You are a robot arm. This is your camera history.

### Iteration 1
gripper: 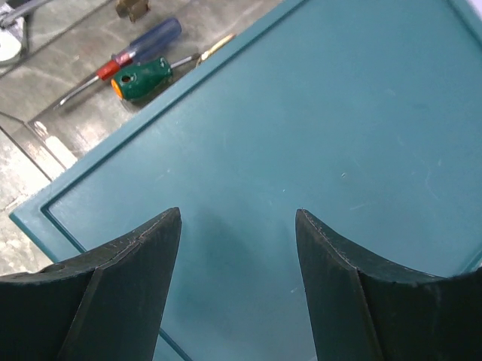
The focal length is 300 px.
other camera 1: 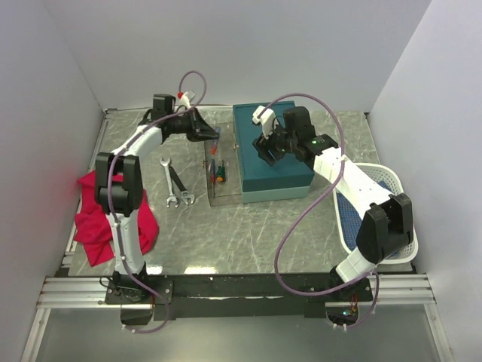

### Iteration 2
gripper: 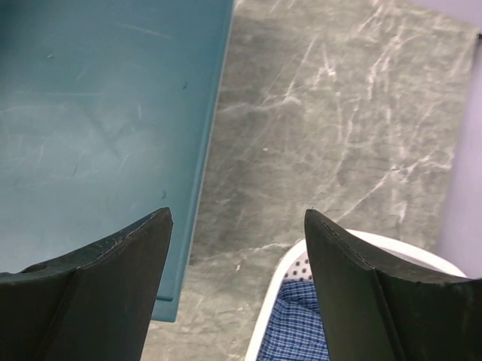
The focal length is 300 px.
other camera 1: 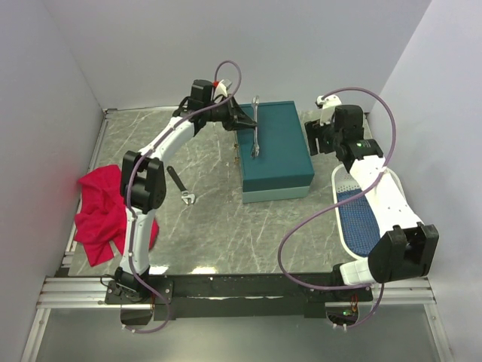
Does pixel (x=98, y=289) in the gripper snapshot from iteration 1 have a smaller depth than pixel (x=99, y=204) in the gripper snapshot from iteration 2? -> yes
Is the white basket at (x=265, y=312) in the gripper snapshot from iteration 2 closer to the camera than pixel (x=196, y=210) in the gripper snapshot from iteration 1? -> no
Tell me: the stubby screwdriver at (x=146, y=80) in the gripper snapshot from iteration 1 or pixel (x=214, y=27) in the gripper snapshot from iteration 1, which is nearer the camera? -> stubby screwdriver at (x=146, y=80) in the gripper snapshot from iteration 1
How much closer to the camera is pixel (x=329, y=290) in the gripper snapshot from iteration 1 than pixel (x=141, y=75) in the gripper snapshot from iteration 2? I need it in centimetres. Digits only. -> 12.3
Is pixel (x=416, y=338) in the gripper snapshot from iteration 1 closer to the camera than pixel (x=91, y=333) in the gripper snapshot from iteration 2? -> yes
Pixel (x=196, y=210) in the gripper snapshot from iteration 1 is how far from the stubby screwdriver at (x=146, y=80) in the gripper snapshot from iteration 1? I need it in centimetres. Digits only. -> 18.5
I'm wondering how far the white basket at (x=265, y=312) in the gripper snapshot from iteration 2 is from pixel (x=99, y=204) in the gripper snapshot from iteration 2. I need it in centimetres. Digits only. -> 18.5
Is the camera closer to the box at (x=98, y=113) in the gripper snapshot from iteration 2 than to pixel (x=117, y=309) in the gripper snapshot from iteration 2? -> no
